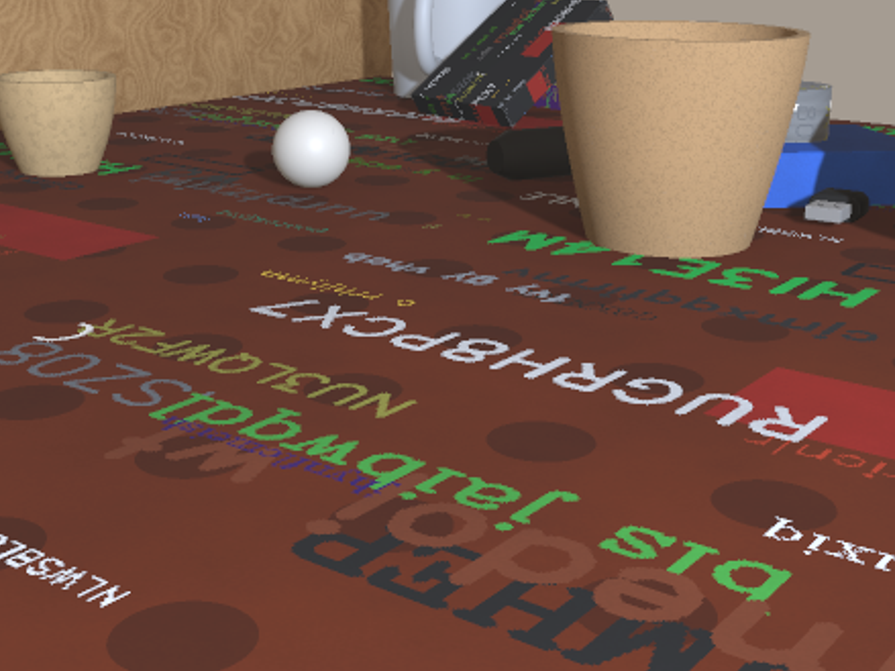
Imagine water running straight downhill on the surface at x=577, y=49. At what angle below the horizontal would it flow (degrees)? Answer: 84
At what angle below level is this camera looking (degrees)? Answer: 17
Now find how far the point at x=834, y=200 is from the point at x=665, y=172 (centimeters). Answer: 9
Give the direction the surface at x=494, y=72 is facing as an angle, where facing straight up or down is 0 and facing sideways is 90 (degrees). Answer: 33
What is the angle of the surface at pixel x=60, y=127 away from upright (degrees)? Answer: 13
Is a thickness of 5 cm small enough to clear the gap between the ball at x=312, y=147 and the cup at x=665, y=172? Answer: Yep
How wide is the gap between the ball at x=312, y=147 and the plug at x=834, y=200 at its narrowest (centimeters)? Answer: 17
